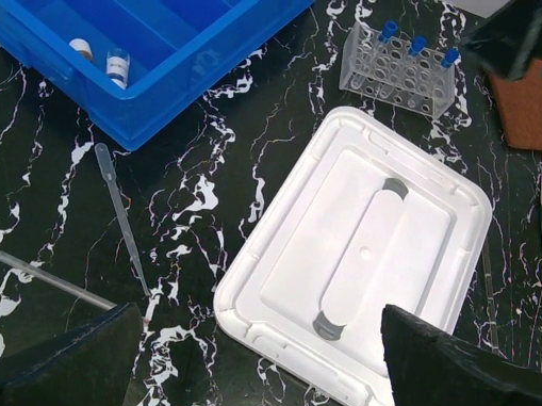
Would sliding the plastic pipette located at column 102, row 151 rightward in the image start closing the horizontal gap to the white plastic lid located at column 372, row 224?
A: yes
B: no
A
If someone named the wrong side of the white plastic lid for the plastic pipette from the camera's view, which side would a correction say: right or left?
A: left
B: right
A
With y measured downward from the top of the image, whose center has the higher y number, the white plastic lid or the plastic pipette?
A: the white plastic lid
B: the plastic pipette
A
